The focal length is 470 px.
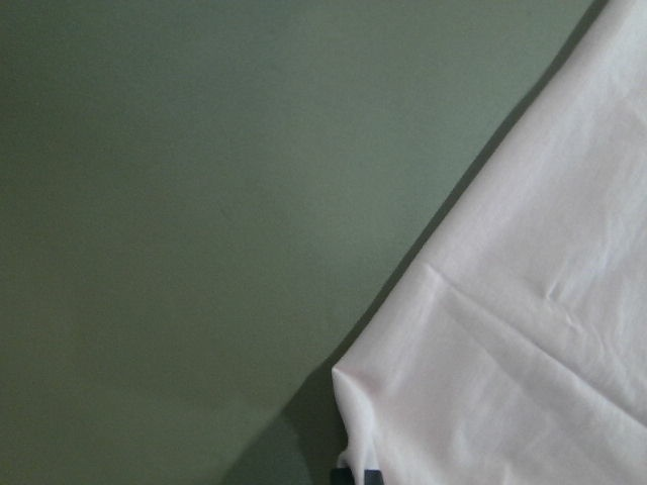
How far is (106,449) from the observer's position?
177mm

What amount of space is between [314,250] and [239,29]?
3.97 inches

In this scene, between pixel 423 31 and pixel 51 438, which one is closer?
pixel 51 438

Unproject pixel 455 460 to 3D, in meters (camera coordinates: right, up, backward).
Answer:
(0.053, -0.086, -0.188)

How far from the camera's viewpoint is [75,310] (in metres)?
0.181

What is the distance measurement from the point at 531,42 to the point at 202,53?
15.0cm

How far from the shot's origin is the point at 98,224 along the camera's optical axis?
7.34 inches

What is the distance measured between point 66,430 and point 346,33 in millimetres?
198

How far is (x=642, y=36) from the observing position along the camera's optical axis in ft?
0.737

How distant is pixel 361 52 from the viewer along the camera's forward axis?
20.8cm

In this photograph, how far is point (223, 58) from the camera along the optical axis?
20.1 cm

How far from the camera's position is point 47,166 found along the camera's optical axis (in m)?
0.187

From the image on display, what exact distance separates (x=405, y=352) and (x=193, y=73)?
146mm

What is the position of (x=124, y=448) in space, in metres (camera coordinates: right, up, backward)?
(-0.075, -0.077, -0.178)

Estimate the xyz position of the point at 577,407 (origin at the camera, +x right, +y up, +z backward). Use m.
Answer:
(0.106, -0.068, -0.196)

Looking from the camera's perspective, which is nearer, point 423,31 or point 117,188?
point 117,188

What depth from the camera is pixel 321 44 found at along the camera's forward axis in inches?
8.13

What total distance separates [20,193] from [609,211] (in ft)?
0.820

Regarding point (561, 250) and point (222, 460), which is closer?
point (222, 460)

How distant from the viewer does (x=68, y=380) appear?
7.02 inches

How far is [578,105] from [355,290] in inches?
5.33
